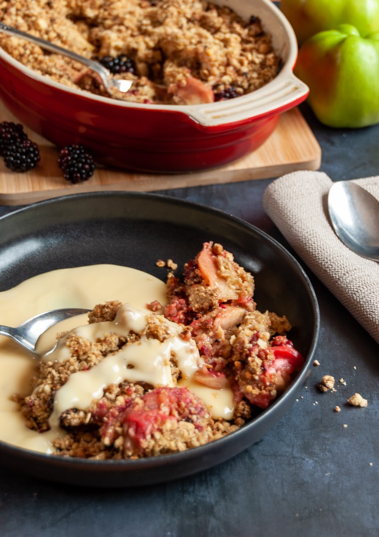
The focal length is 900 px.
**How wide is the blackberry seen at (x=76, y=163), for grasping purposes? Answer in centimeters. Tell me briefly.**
2.1 centimeters or so.

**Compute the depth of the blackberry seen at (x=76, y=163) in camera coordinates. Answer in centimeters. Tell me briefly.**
Around 57.7 centimeters.

